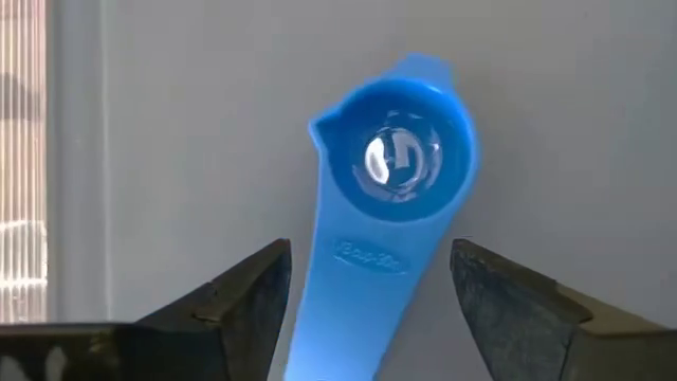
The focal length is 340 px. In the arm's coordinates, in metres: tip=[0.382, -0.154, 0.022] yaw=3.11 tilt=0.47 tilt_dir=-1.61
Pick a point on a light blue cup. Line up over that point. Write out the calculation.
Light blue cup: at (394, 138)
Going straight down, the gripper lands at: (373, 254)
Offset right in the picture ≈ 0.008 m
Offset up in the picture ≈ 0.037 m
Picture right, in the arm's axes = (cos(yaw), sin(yaw)) = (cos(3.11), sin(3.11)) = (-1.000, 0.032)
Picture up, in the arm's axes = (-sin(yaw), cos(yaw)) = (-0.032, -1.000)
Move = offset right · picture right + offset up · picture up = 0.008 · (-1.000, 0.032) + 0.037 · (-0.032, -1.000) = (-0.009, -0.037) m
Goal = tip + move = (0.382, -0.154) + (-0.009, -0.037) = (0.373, -0.191) m
Distance to move = √((-0.009)² + (-0.037)²) = 0.038 m
Already lined up (within 0.02 m)? 0.038 ≥ 0.02, so no
